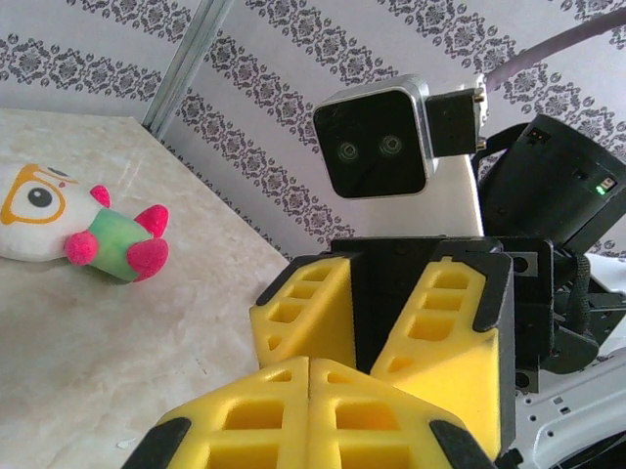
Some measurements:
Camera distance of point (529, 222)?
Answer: 0.193 m
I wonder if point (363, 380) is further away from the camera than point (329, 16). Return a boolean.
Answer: false
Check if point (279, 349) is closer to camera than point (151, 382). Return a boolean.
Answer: true
